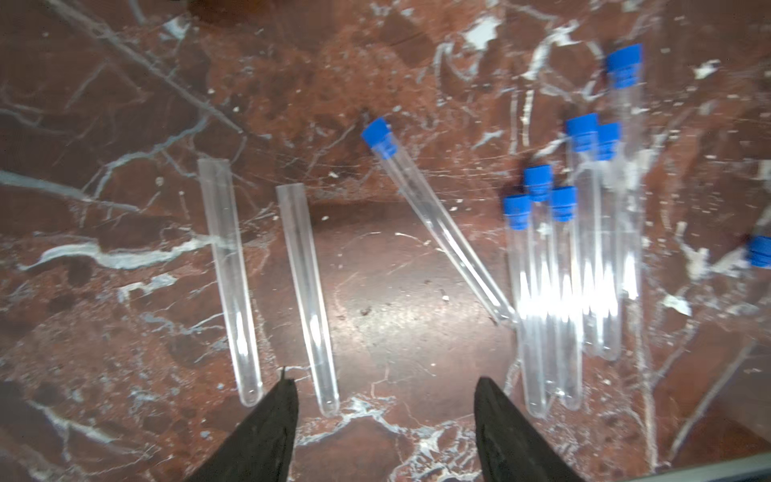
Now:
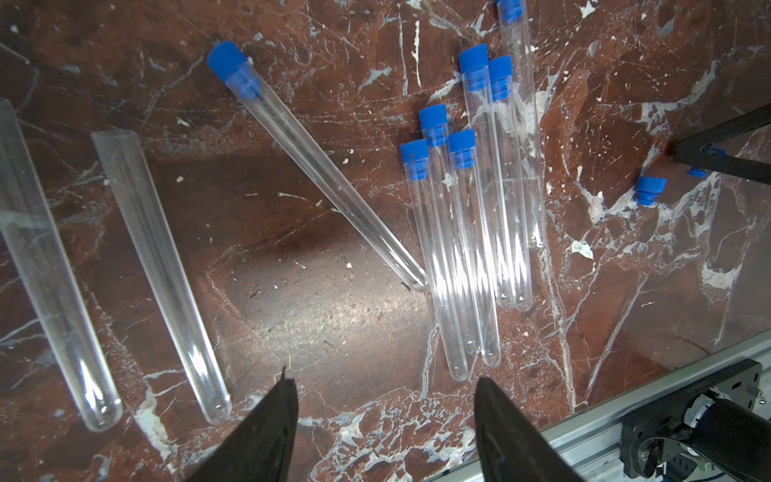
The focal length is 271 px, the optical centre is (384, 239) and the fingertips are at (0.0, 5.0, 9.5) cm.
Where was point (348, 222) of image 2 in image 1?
[449, 260]
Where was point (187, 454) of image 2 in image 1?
[299, 436]
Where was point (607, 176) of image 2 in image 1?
[713, 233]
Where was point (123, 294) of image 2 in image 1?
[274, 303]
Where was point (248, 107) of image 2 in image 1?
[383, 164]
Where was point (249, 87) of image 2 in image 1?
[391, 151]
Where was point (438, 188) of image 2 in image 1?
[533, 236]
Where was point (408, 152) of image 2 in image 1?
[512, 206]
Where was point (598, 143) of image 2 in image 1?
[705, 200]
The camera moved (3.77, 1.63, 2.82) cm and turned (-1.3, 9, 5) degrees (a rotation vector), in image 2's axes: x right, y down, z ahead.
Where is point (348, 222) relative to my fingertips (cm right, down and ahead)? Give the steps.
In image 1: (449, 260)
Lens distortion: small
With the camera's turn undone = (449, 260) rotated by (1.3, -9, -5) degrees = (407, 250)
Shift in x = 407 - 348 = 59 px
Pixels from centre = 407 - 384 = 23 px
Depth = (focal length * move right - pixels from centre * move ahead) / shift = (271 * 3.77 - 23 * 2.82) / 59 = (1021.67 - 64.86) / 59 = 956.81 / 59 = 16.2 cm
Right of the camera = (x - centre x) * depth / focal length = (348 - 384) * 16.2 / 271 = -2.2 cm
Down from the camera = (y - centre y) * depth / focal length = (222 - 239) * 16.2 / 271 = -1.0 cm
From the fingertips = (right, down, depth) - fingertips = (-2.2, -1.0, 16.2) - (0.0, 5.0, 9.5) = (-2.2, -6.0, 6.7) cm
Would closing now pinch that exact spot? no
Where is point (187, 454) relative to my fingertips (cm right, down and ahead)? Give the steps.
In image 1: (299, 436)
Lens distortion: small
With the camera's turn undone = (299, 436) rotated by (1.3, -9, -5) degrees = (270, 447)
Shift in x = 270 - 187 = 83 px
Pixels from centre = 270 - 384 = -114 px
Depth = (focal length * move right - pixels from centre * move ahead) / shift = (271 * 3.77 - (-114) * 2.82) / 83 = (1021.67 - (-321.48)) / 83 = 1343.15 / 83 = 16.2 cm
Right of the camera ~ -11.8 cm
Down from the camera ~ 12.1 cm
From the fingertips = (right, down, depth) - fingertips = (-11.8, 12.1, 16.2) - (0.0, 5.0, 9.5) = (-11.8, 7.1, 6.7) cm
Would closing now pinch that exact spot? no
